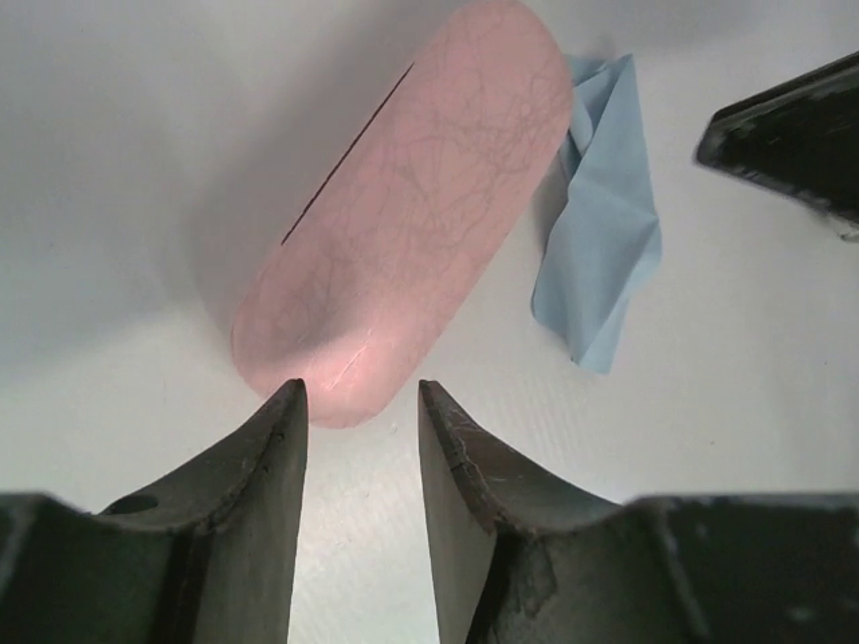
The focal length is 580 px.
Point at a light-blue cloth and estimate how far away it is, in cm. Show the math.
Pixel: (604, 244)
Endpoints: (583, 367), (630, 57)
Size in pixels = sqrt((630 - 583)^2 + (367 - 57)^2) = 314 px
Real size ≈ 13.0 cm
Depth = focal length * real size / size in pixels = 580 * 13.0 / 314 = 24.0 cm
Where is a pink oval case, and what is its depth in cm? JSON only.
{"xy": [367, 278], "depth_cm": 17.3}
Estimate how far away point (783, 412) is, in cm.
31.4
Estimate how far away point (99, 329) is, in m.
0.181
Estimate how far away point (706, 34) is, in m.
0.265
